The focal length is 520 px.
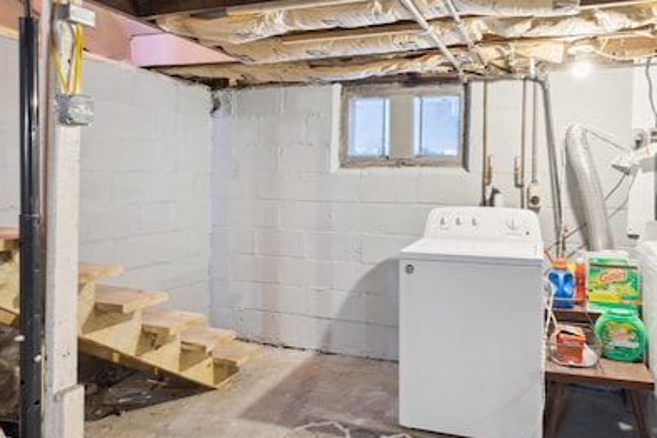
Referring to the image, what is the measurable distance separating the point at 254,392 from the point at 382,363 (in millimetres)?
888

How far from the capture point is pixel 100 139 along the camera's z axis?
2.99 m

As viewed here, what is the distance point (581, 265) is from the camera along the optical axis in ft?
9.28

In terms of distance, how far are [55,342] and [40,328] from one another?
0.07 meters

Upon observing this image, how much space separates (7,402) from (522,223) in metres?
2.77

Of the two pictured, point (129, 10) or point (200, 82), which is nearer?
point (129, 10)

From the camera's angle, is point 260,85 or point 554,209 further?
point 260,85

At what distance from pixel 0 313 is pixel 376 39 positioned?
1.88 metres

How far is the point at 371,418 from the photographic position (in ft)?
9.21

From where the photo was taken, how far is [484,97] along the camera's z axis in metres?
3.23

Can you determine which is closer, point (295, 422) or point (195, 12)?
point (195, 12)

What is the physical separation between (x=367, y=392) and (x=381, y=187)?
127cm

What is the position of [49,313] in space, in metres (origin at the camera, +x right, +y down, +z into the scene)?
(-0.89, 0.30, 1.76)

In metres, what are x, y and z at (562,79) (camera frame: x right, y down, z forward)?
(1.42, -0.85, 3.04)

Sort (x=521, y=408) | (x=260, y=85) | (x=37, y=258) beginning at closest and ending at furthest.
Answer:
(x=37, y=258) < (x=521, y=408) < (x=260, y=85)

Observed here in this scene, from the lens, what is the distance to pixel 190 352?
2.94 metres

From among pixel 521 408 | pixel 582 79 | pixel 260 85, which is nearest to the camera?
pixel 521 408

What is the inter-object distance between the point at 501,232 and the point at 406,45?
47.7 inches

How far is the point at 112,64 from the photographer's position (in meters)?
3.03

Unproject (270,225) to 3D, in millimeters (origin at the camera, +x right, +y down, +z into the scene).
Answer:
(-409, 37, 3829)

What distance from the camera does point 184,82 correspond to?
3.60 metres

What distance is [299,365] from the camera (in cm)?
356

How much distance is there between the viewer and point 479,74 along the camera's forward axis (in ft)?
10.4
